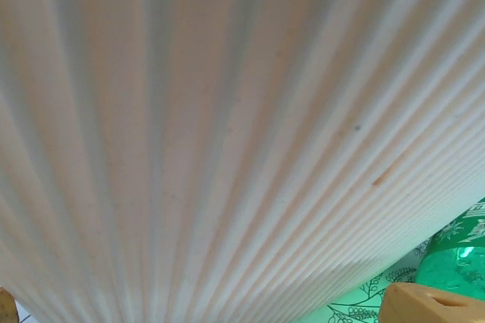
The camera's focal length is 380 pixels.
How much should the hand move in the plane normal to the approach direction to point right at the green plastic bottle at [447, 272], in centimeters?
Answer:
It's 12.0 centimeters to the right and 5.1 centimeters down in the gripper's frame.
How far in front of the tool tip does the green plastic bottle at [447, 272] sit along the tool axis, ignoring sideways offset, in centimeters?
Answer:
Close to 7.0 centimeters.
